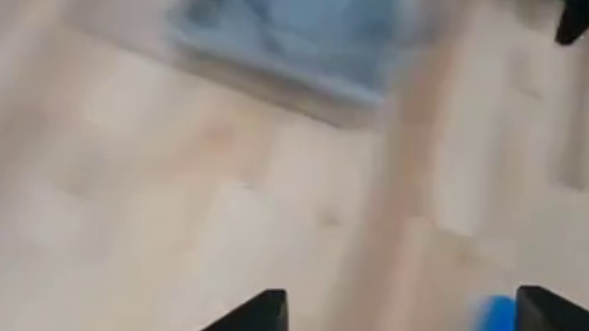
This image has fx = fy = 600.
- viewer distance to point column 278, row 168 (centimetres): 41.3
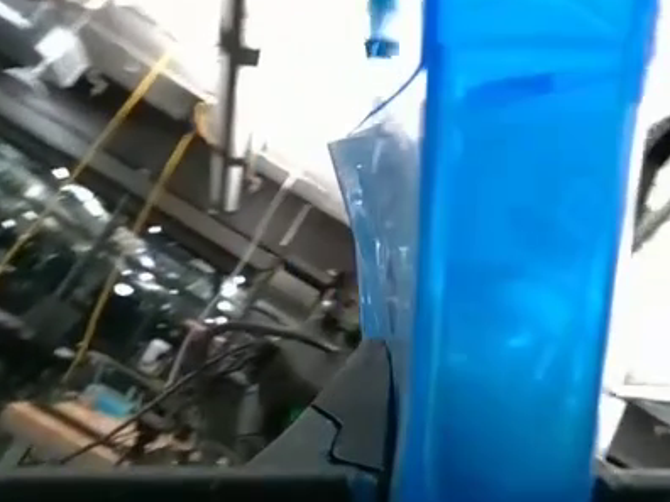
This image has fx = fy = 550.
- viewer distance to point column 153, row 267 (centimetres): 404.0
